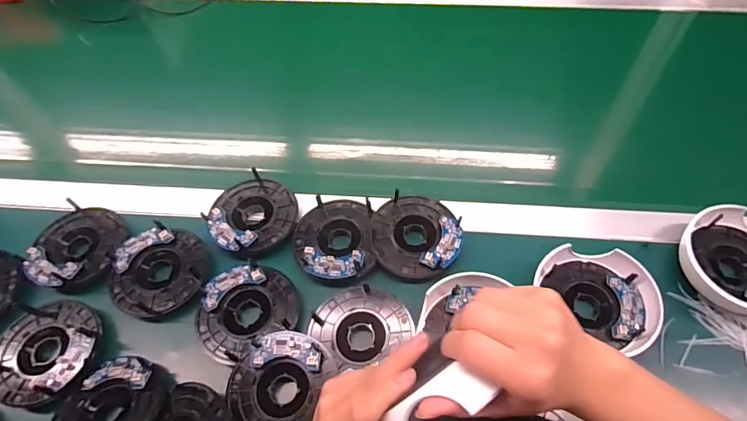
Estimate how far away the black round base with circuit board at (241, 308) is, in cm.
42.5
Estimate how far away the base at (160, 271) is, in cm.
44.7
